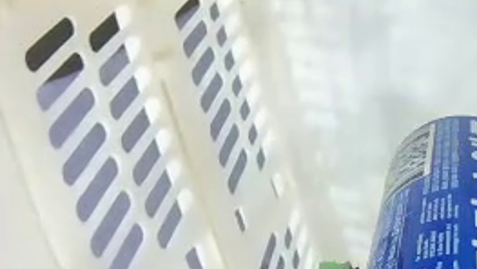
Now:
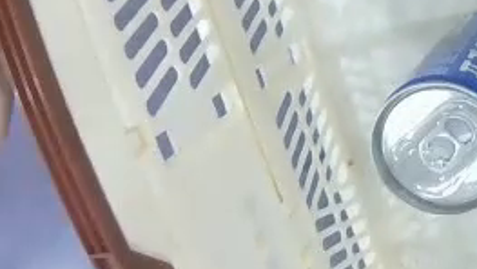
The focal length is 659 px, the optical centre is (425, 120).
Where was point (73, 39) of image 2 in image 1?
[9, 201]
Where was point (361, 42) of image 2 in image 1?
[355, 171]
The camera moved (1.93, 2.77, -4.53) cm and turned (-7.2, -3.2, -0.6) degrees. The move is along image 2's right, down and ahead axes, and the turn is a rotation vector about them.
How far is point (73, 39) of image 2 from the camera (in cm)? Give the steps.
Same point in image 1: (9, 201)
Lens distortion: too large to triangulate
Estimated depth ≈ 19.3 cm
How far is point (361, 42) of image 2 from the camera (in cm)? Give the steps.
Same point in image 1: (355, 171)
Lens distortion: small
Without the rotation = (355, 171) rotated by (7.2, 3.2, 0.6) degrees = (392, 87)
Parallax in y = 87 - 42 = 45 px
Pixels from centre = 87 - 120 = -33 px
Depth = (focal length · move down - pixels from centre · move ahead) / parallax = (659 · 2.77 - (-33) · (-4.53)) / 45 = (1825.43 - 149.49) / 45 = 1675.94 / 45 = 37.2 cm
